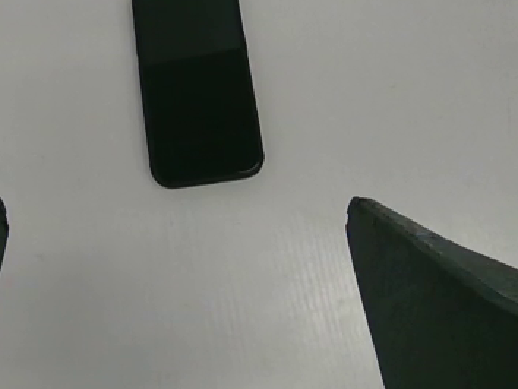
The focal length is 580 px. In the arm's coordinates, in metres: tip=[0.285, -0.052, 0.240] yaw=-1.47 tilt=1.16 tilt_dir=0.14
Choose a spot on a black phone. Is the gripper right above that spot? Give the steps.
Black phone: pixel (196, 85)
Going straight down, the gripper lands at: (209, 268)
Offset right in the image ≈ -0.007 m
Offset up in the image ≈ 0.121 m
Image right, in the arm's axes = (cos(yaw), sin(yaw)) = (cos(-1.47), sin(-1.47)) = (0.101, -0.995)
Image up, in the arm's axes = (-sin(yaw), cos(yaw)) = (0.995, 0.101)
Move = offset right * image right + offset up * image up = -0.007 * (0.101, -0.995) + 0.121 * (0.995, 0.101) = (0.120, 0.019) m
New position = tip + move = (0.285, -0.052) + (0.120, 0.019) = (0.405, -0.033) m
Distance to move = sqrt(0.120^2 + 0.019^2) = 0.121 m
Lined up (within 0.02 m)? 0.121 >= 0.02, so no
